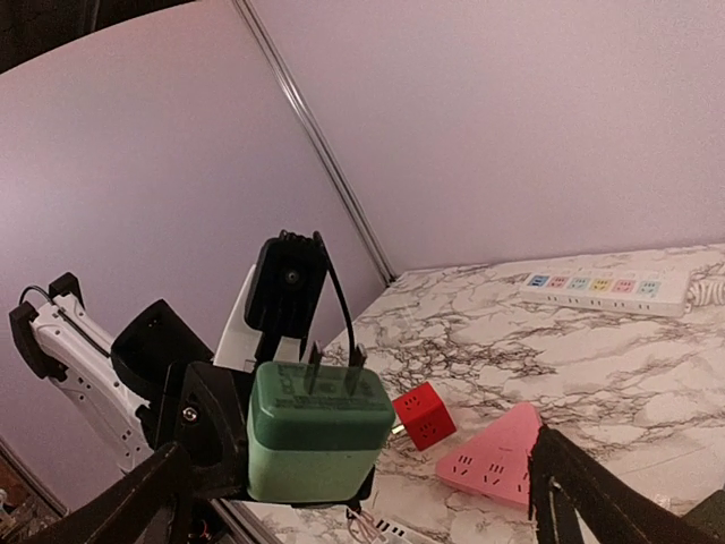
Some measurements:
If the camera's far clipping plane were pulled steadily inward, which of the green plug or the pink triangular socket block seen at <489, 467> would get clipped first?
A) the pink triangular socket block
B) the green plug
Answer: A) the pink triangular socket block
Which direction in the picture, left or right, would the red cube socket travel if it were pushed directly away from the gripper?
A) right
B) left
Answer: A) right
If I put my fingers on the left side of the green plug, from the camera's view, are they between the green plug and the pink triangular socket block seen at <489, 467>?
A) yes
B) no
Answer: B) no
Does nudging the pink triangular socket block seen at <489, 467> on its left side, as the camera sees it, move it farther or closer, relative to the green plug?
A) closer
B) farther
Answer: B) farther
